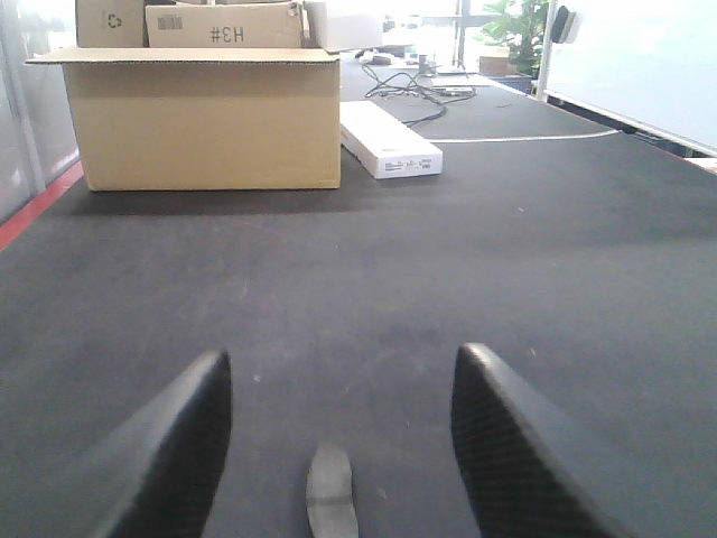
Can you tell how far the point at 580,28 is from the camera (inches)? Approx. 64.7in
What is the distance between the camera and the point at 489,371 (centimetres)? Approx. 10.5cm
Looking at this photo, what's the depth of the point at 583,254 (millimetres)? Approx. 762mm
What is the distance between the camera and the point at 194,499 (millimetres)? Approx. 91mm
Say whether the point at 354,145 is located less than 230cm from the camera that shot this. Yes
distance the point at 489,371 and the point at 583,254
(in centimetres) Approx. 72.1cm
